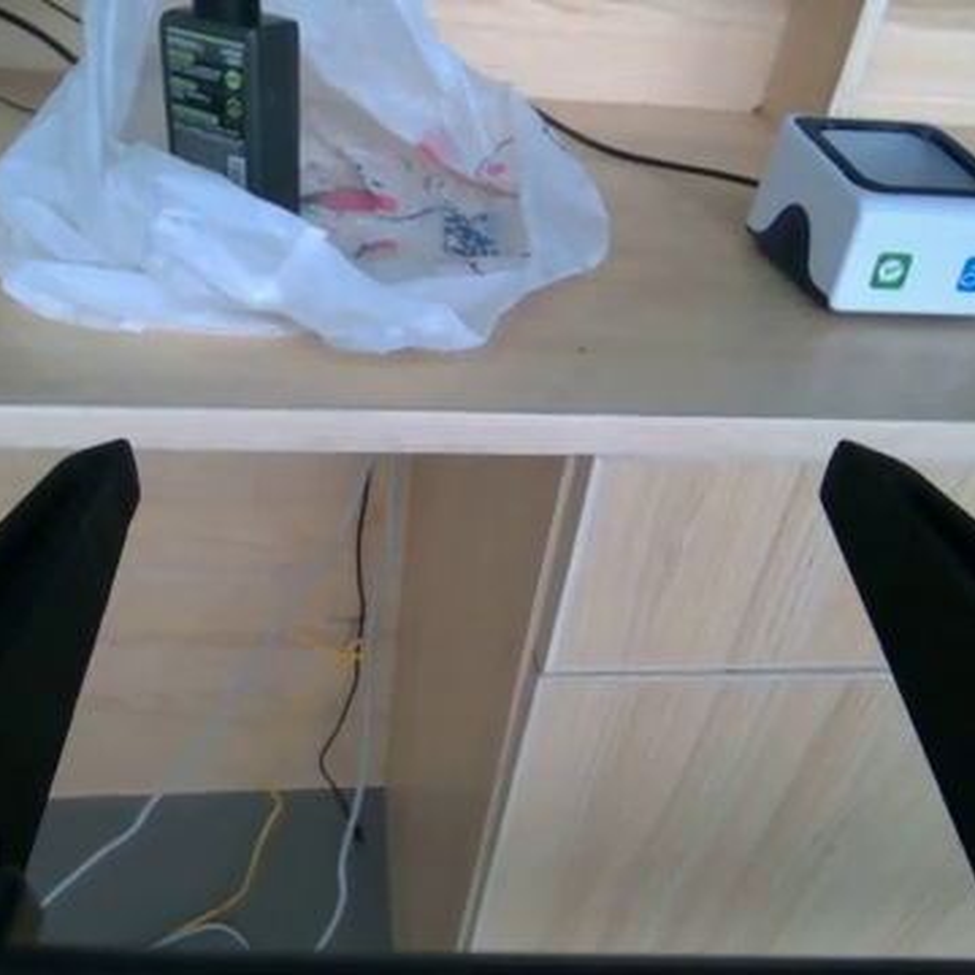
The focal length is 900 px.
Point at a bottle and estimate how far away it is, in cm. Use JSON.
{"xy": [234, 44], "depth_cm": 40.7}
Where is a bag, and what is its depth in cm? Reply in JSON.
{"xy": [456, 215], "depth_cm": 49.5}
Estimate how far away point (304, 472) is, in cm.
91.5
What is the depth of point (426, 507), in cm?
76.7
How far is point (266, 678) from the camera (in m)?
1.10
